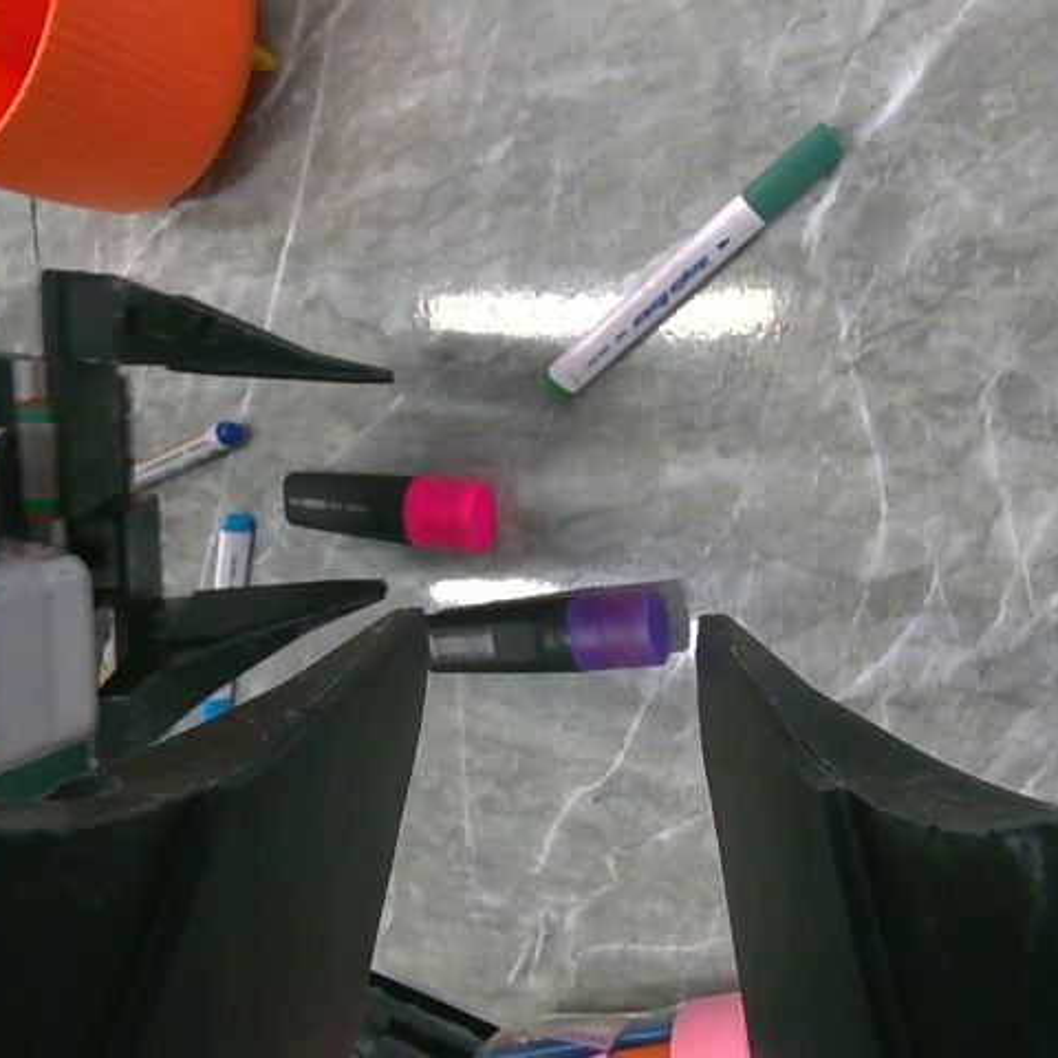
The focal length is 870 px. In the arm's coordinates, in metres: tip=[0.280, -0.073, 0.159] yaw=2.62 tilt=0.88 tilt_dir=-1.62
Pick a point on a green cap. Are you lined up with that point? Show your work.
Green cap: pixel (818, 153)
Where the gripper would land if it went straight down: (802, 534)
Gap right in the image ≈ 0.005 m
Gap up in the image ≈ 0.114 m
Image right, in the arm's axes = (cos(yaw), sin(yaw)) = (cos(2.62), sin(2.62)) = (-0.867, 0.498)
Image up, in the arm's axes = (-sin(yaw), cos(yaw)) = (-0.498, -0.867)
Move = gap right × image right + gap up × image up = 0.005 × (-0.867, 0.498) + 0.114 × (-0.498, -0.867) = (-0.061, -0.096) m
Goal = tip + move = (0.280, -0.073) + (-0.061, -0.096) = (0.219, -0.169) m
Distance to move = √((-0.061)² + (-0.096)²) = 0.114 m
Lined up (within 0.02 m)? 0.114 ≥ 0.02, so no
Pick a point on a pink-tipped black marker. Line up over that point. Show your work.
Pink-tipped black marker: pixel (417, 512)
Where the gripper would land if it went straight down: (802, 534)
Gap right in the image ≈ -0.143 m
Gap up in the image ≈ 0.001 m
Image right, in the arm's axes = (cos(yaw), sin(yaw)) = (cos(2.62), sin(2.62)) = (-0.867, 0.498)
Image up, in the arm's axes = (-sin(yaw), cos(yaw)) = (-0.498, -0.867)
Move = gap right × image right + gap up × image up = -0.143 × (-0.867, 0.498) + 0.001 × (-0.498, -0.867) = (0.123, -0.072) m
Goal = tip + move = (0.280, -0.073) + (0.123, -0.072) = (0.403, -0.145) m
Distance to move = √(0.123² + (-0.072)²) = 0.143 m
Lined up before the move (within 0.02 m)? 0.143 ≥ 0.02, so no
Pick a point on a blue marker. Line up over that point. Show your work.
Blue marker: pixel (234, 534)
Where the gripper would land if it went straight down: (802, 534)
Gap right in the image ≈ -0.259 m
Gap up in the image ≈ -0.016 m
Image right, in the arm's axes = (cos(yaw), sin(yaw)) = (cos(2.62), sin(2.62)) = (-0.867, 0.498)
Image up, in the arm's axes = (-sin(yaw), cos(yaw)) = (-0.498, -0.867)
Move = gap right × image right + gap up × image up = -0.259 × (-0.867, 0.498) + (-0.016) × (-0.498, -0.867) = (0.233, -0.115) m
Goal = tip + move = (0.280, -0.073) + (0.233, -0.115) = (0.513, -0.188) m
Distance to move = √(0.233² + (-0.115)²) = 0.260 m
Lined up before the move (within 0.02 m)? 0.260 ≥ 0.02, so no
